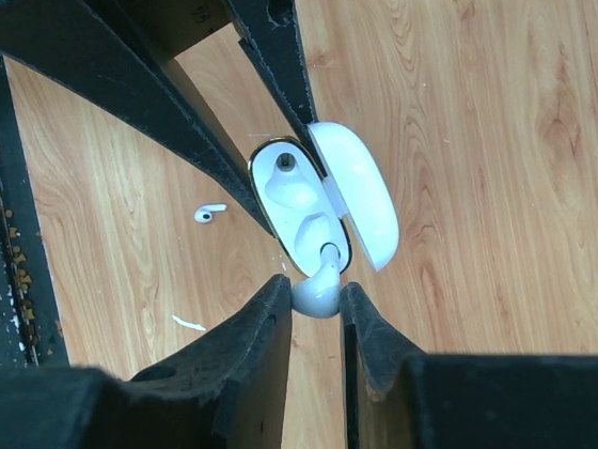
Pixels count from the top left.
dist the point at (276, 149) to the point at (360, 198) (mm): 33
the point at (74, 234) depth from viewpoint (mm): 439
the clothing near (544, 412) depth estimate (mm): not in frame
Euclidean the point at (64, 222)–the white earbud near (318, 288) (mm): 371
